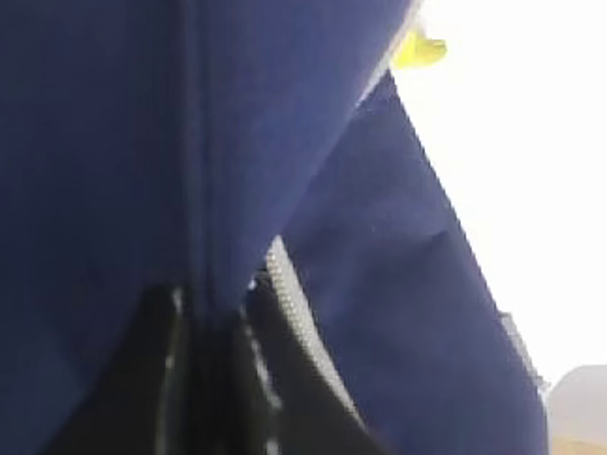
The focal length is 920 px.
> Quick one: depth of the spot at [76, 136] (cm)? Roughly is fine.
13 centimeters
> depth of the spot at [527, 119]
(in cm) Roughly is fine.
50 centimeters
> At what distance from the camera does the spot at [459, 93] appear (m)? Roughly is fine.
0.46 meters
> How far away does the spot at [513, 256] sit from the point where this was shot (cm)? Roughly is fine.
48 centimeters
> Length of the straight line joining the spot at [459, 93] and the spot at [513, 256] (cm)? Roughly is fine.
9 centimeters
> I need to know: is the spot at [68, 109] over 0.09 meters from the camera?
yep
